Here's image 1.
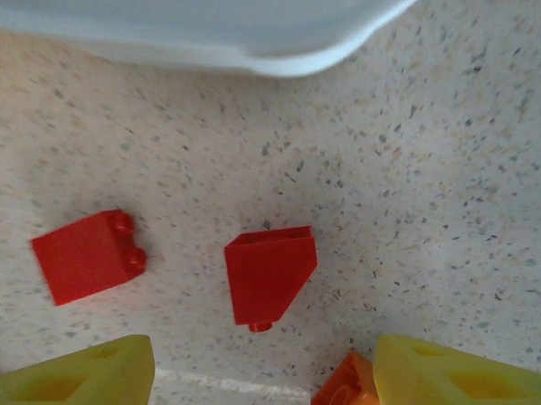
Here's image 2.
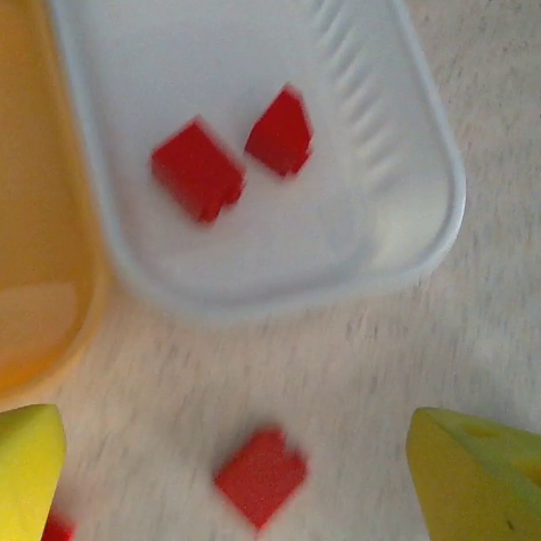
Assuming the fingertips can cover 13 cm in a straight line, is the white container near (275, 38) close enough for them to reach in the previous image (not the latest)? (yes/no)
Yes.
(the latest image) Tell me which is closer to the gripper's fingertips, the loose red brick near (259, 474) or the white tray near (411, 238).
loose red brick
